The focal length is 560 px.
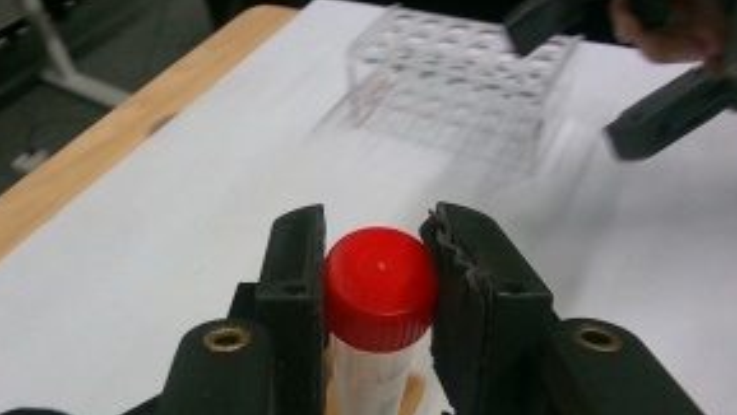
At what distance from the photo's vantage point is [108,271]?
381mm

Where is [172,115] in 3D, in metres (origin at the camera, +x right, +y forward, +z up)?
(-0.198, 0.547, 0.092)

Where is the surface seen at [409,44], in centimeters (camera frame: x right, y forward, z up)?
(3.0, 43.4, 12.4)

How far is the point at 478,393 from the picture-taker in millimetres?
76

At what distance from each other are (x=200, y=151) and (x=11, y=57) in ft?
6.171

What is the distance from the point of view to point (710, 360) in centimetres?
31.0

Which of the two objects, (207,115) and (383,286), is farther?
(207,115)

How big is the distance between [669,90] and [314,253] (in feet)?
0.645

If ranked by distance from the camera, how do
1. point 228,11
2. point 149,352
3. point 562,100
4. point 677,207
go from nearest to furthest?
point 149,352 → point 677,207 → point 562,100 → point 228,11

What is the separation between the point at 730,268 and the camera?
13.89 inches

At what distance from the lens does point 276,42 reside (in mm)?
595

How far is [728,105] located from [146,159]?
0.411 m

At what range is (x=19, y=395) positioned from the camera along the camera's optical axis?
315 millimetres

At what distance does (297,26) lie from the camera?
616mm

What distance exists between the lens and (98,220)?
418mm

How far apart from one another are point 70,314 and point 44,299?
0.028 meters

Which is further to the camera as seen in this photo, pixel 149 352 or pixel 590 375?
pixel 149 352
